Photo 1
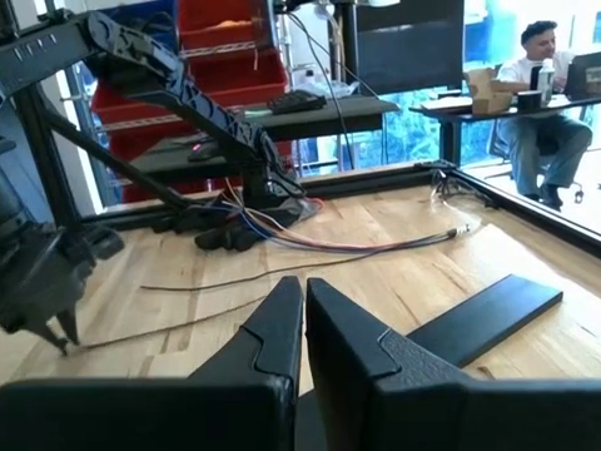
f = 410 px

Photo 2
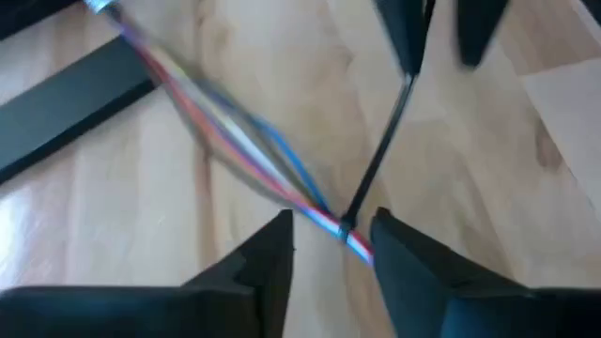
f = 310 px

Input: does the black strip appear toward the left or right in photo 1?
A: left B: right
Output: B: right
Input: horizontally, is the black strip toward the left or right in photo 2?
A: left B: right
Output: A: left
